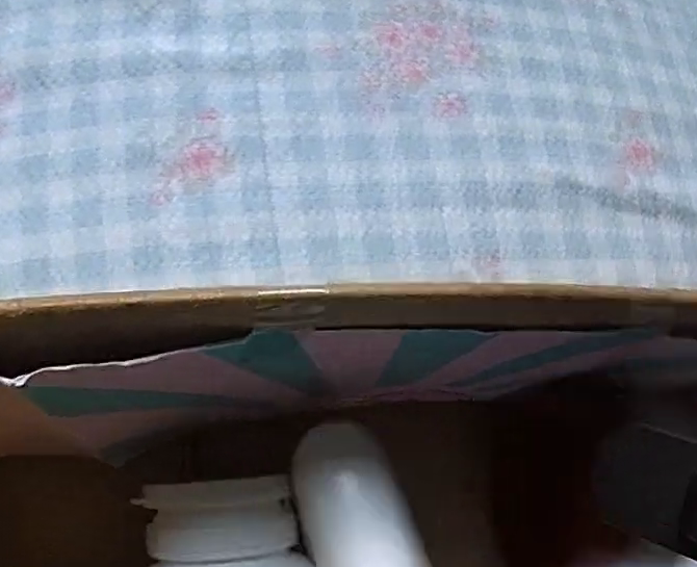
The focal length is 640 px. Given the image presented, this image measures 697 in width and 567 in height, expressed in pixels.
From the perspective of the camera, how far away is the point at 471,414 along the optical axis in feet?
0.620

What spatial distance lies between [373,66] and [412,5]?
0.035 meters

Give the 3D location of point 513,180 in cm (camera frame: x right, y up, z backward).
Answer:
(5.7, 3.7, -21.8)

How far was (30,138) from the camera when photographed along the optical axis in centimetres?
19.3

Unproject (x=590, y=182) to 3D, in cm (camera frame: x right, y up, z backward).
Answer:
(8.8, 4.0, -22.4)

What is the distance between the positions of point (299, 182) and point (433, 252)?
48 mm

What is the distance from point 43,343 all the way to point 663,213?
221 millimetres

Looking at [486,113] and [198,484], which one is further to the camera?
[486,113]

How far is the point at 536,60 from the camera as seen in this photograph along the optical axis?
0.770ft

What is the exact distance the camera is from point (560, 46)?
0.239 m

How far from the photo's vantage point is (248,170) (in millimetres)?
203

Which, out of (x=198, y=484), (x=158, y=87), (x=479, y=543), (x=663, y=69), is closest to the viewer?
(x=198, y=484)

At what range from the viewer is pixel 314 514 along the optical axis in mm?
146

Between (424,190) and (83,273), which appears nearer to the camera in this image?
(83,273)

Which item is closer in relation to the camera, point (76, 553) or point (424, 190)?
point (76, 553)

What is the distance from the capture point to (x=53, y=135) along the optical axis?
0.639 ft

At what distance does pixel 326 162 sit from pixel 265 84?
36mm

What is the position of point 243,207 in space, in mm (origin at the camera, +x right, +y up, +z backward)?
(-33, 24, -199)

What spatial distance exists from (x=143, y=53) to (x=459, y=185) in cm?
11.9

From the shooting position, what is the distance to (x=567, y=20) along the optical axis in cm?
24.3

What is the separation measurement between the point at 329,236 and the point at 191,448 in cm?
7.8

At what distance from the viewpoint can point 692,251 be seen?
0.229m

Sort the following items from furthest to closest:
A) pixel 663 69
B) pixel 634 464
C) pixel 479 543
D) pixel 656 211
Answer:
1. pixel 663 69
2. pixel 656 211
3. pixel 479 543
4. pixel 634 464
